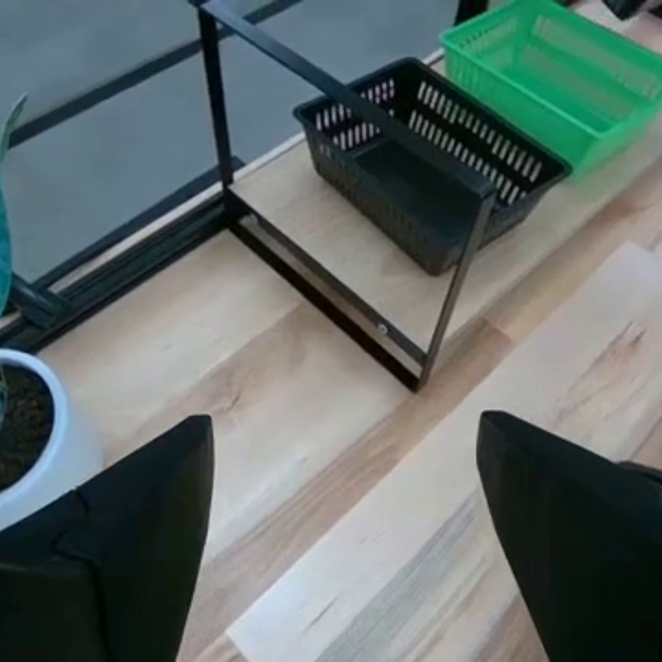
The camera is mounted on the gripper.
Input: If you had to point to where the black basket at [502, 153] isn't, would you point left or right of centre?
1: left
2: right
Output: 1: left
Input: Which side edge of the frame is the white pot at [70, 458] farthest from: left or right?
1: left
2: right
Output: 2: right
